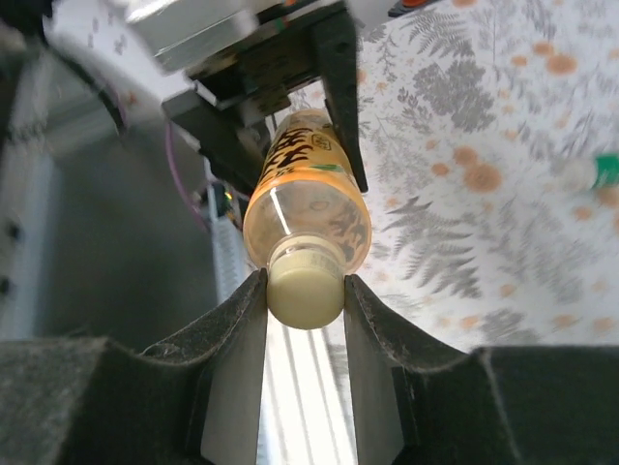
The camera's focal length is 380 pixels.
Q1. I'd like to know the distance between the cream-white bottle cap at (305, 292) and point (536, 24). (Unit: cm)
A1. 67.0 centimetres

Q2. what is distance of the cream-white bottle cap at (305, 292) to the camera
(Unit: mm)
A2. 140 millimetres

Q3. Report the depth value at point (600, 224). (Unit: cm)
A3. 44.1 centimetres

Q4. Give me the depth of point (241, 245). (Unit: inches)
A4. 22.2 inches

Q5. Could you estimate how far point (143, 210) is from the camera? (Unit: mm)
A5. 648 millimetres

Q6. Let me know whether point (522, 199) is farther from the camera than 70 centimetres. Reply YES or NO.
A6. NO

